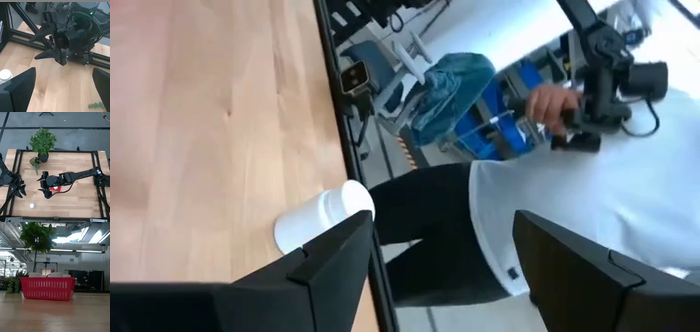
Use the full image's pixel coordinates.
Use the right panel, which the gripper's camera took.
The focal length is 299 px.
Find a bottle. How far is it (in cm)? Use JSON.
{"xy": [324, 216], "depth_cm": 21.5}
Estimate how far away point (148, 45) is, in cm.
21.4
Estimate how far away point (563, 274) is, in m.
0.071
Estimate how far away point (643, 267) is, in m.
0.062
